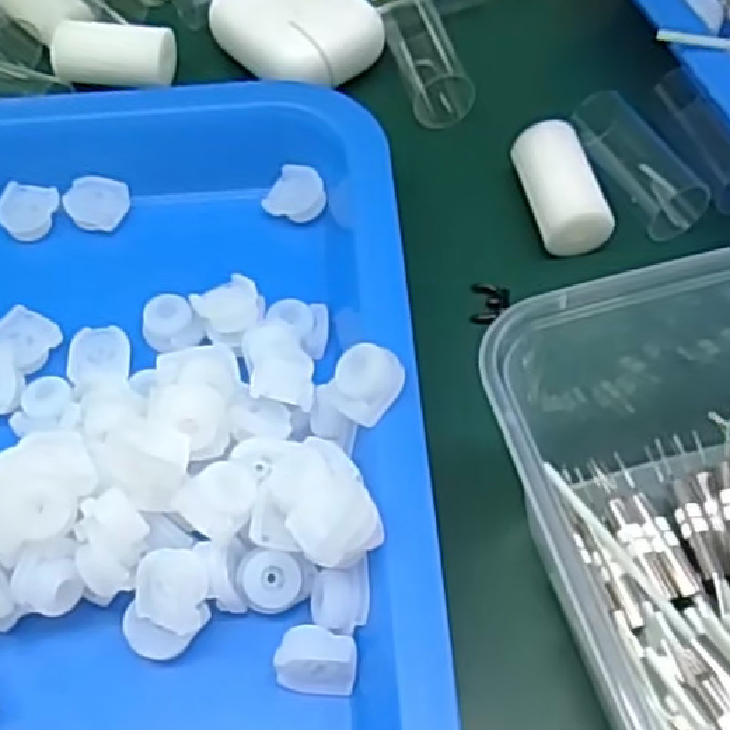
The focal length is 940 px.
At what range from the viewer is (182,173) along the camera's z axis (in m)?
0.31

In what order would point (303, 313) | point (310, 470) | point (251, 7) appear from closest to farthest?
1. point (310, 470)
2. point (303, 313)
3. point (251, 7)

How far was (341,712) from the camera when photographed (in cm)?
21.0

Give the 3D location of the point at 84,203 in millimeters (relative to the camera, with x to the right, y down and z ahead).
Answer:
(-89, -51, 302)

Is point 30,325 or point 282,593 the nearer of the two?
point 282,593

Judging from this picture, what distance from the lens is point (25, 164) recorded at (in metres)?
0.30

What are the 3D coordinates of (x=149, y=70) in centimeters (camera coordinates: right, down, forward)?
(-7.5, -10.2, 33.6)

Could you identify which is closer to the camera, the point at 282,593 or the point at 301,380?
the point at 282,593

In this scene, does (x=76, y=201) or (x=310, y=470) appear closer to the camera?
(x=310, y=470)

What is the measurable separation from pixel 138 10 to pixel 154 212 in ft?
0.35

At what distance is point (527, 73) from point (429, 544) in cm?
20.9

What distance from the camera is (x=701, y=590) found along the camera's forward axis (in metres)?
0.22

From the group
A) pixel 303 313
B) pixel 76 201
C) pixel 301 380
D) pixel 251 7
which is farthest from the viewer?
pixel 251 7

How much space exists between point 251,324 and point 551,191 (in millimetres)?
101

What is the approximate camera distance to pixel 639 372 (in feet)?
0.86

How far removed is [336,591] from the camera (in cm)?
21.3

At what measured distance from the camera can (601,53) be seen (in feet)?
1.17

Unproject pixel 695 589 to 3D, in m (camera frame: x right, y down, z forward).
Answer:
(0.078, 0.053, 0.221)

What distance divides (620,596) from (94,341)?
15.6 cm

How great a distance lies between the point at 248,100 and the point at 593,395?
14.2 centimetres

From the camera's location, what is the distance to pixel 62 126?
11.99 inches

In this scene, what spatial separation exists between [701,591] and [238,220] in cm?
17.6

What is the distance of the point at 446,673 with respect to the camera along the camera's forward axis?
0.621 ft
